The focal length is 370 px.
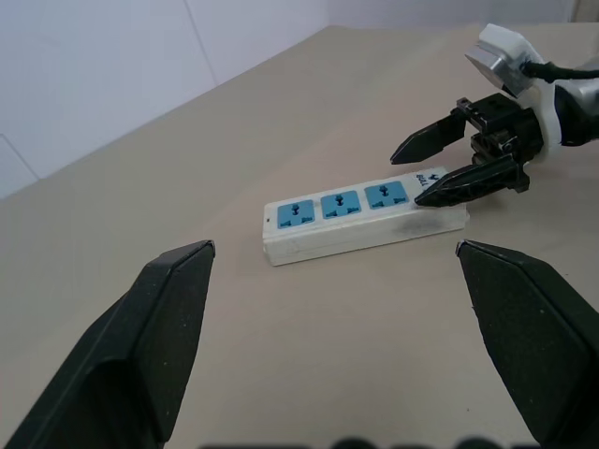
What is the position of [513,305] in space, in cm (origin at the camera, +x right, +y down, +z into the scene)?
(4.5, 1.7, 7.7)

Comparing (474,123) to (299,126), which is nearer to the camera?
(474,123)

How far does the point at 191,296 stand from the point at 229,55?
795 mm

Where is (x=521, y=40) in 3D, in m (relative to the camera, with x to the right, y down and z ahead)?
(0.147, -0.123, 0.241)

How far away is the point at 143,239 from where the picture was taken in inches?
15.42

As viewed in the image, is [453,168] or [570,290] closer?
[570,290]

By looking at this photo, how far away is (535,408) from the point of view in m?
0.070

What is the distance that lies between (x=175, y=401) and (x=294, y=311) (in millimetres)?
209

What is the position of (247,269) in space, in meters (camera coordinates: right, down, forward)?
(-0.046, 0.039, 0.324)

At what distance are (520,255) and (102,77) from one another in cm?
71.4

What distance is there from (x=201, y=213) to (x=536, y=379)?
37.0cm

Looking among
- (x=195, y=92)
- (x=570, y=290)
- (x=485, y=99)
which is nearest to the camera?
(x=570, y=290)

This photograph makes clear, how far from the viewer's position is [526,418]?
0.241ft

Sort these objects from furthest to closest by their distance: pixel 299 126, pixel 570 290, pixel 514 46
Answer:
pixel 299 126 → pixel 514 46 → pixel 570 290

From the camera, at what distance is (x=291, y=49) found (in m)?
0.822

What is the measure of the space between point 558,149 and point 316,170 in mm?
224

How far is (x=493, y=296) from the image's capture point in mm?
85

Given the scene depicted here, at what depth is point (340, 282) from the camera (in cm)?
29.0

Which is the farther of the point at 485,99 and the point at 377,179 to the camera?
the point at 377,179

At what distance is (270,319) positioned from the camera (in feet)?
0.911

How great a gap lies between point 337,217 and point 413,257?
6.8 centimetres

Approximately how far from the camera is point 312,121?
0.513 m

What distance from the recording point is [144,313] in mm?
64
